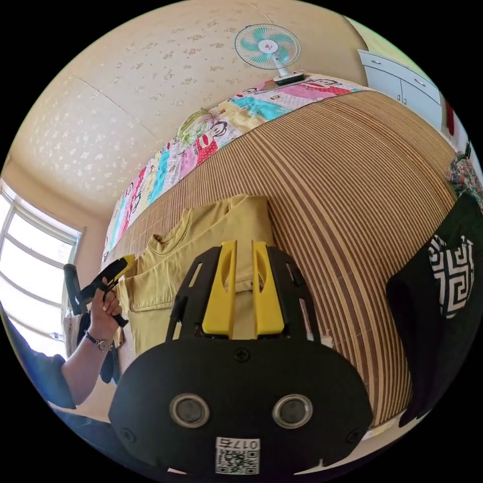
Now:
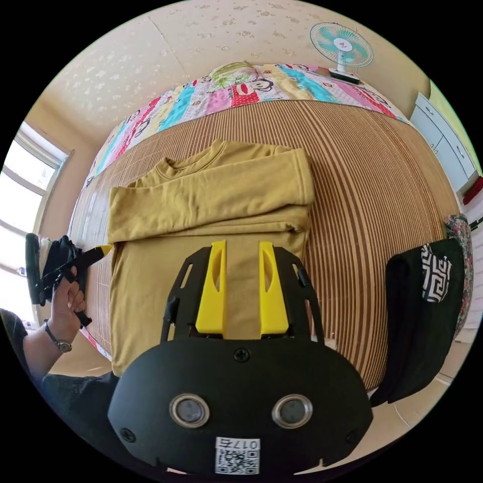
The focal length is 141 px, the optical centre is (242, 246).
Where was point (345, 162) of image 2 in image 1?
[306, 180]
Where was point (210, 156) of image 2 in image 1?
[183, 227]
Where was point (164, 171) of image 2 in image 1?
[155, 247]
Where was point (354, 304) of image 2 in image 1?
[350, 347]
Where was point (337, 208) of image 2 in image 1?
[306, 243]
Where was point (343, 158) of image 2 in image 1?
[303, 176]
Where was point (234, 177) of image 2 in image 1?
[201, 246]
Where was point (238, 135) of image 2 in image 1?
[203, 196]
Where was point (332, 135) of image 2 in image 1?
[286, 155]
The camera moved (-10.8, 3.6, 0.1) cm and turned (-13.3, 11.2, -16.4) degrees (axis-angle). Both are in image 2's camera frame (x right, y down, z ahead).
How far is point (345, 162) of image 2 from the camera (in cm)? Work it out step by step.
Same point in image 1: (306, 180)
Lens distortion: too large to triangulate
Depth ≈ 22.4 cm
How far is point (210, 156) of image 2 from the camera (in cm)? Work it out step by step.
Same point in image 1: (183, 227)
Lens distortion: too large to triangulate
Depth ≈ 28.0 cm
